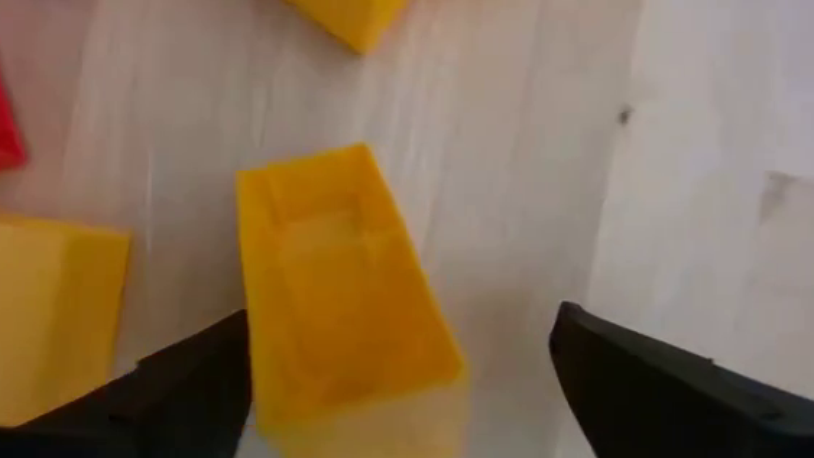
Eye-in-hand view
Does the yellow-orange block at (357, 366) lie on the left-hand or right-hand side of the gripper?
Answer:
left
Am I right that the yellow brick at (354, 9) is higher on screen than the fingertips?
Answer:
yes
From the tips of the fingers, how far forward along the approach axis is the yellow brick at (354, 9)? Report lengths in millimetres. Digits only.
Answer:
20
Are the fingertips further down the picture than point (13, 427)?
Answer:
no
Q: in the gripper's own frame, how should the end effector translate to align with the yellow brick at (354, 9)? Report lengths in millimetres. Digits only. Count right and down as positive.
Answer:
(-12, -69)
